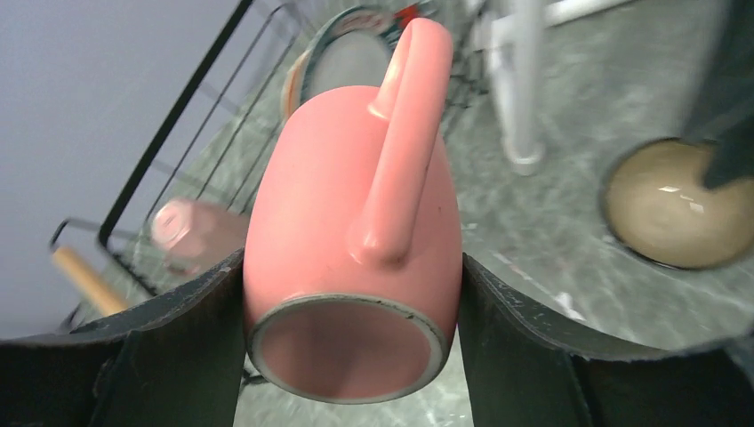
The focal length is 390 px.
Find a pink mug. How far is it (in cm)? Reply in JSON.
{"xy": [352, 262], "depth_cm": 9.6}
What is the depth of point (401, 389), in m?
0.122
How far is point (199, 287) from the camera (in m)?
0.102
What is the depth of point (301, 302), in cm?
9.5
